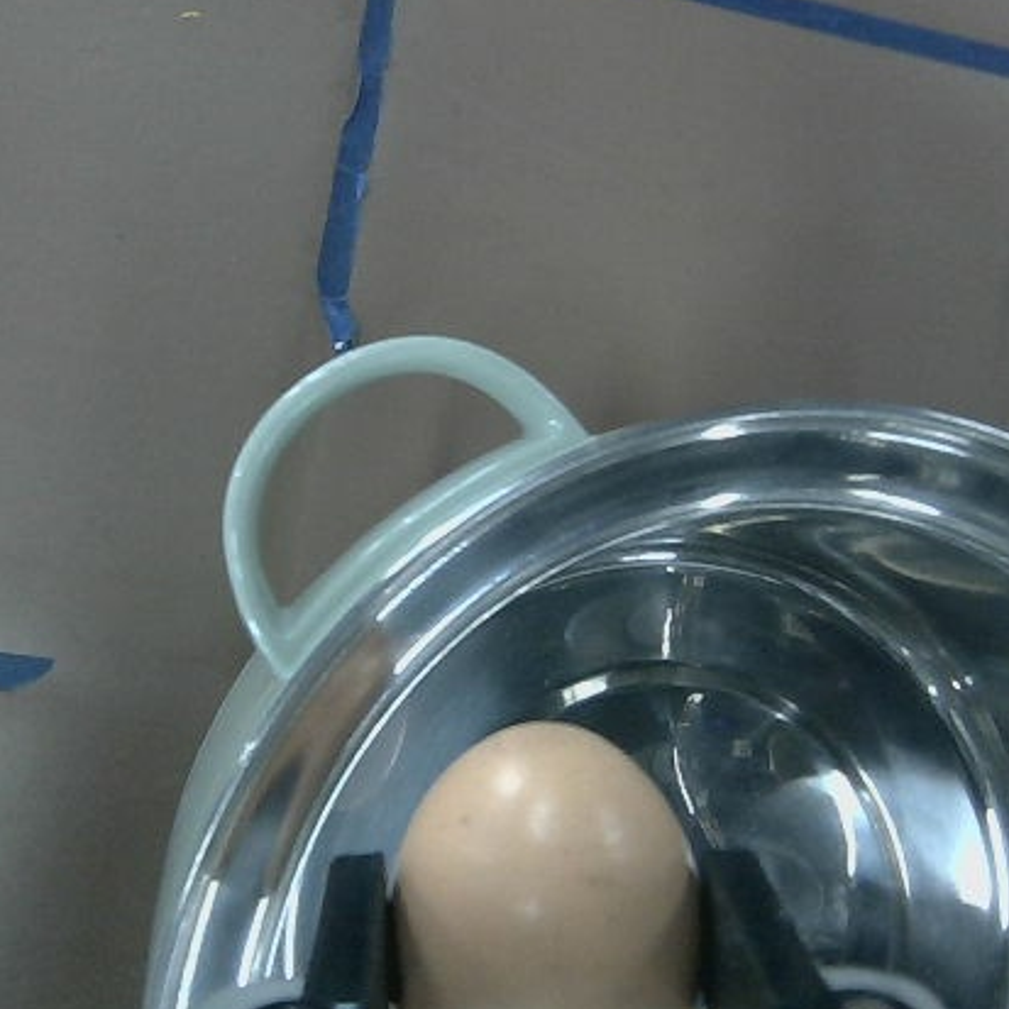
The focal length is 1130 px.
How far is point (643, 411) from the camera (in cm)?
33.7
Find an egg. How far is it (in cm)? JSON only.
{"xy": [548, 883], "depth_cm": 14.4}
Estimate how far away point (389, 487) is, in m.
0.321
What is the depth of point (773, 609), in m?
0.257
